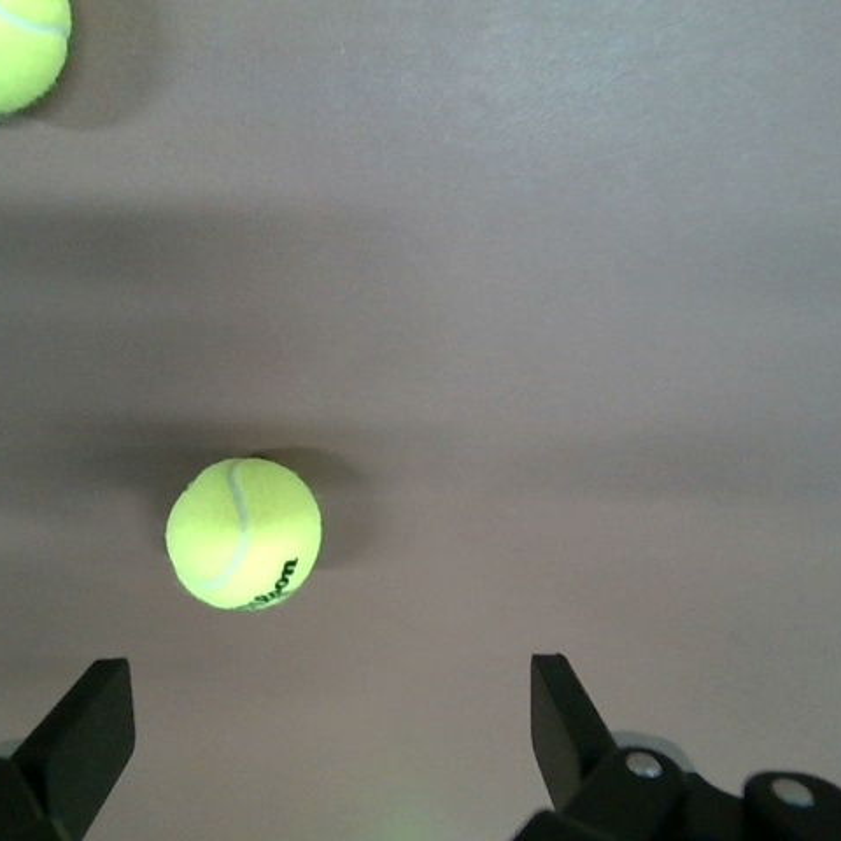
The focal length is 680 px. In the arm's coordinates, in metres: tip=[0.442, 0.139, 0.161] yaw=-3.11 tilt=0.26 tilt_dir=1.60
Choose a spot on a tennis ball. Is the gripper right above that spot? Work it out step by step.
Tennis ball: pixel (246, 521)
Going straight down, the gripper lands at: (349, 417)
Offset right in the image ≈ -0.041 m
Offset up in the image ≈ -0.023 m
Image right, in the arm's axes = (cos(yaw), sin(yaw)) = (cos(-3.11), sin(-3.11)) = (-1.000, -0.032)
Image up, in the arm's axes = (-sin(yaw), cos(yaw)) = (0.032, -1.000)
Move = offset right × image right + offset up × image up = -0.041 × (-1.000, -0.032) + (-0.023) × (0.032, -1.000) = (0.040, 0.024) m
New position = tip + move = (0.442, 0.139) + (0.040, 0.024) = (0.482, 0.163) m
Distance to move = √(0.040² + 0.024²) = 0.047 m
Lined up (within 0.02 m)? 0.047 ≥ 0.02, so no
